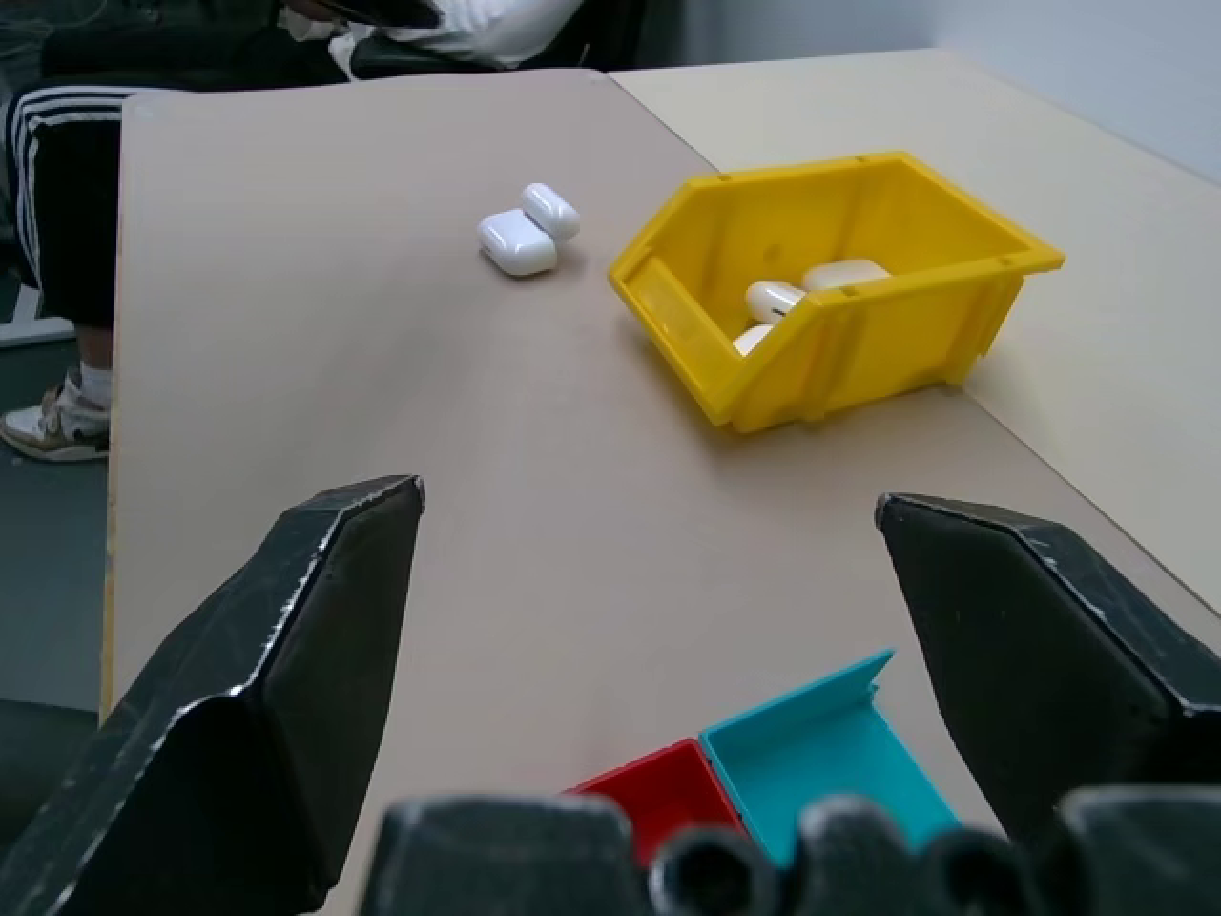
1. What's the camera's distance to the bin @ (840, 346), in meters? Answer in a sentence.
Looking through the camera, the bin @ (840, 346) is about 0.312 m away.
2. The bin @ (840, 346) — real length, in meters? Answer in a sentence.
Based on the photo, the length of the bin @ (840, 346) is estimated at 0.187 m.
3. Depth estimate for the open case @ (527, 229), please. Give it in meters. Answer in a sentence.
In this image, the depth of the open case @ (527, 229) is roughly 0.431 m.
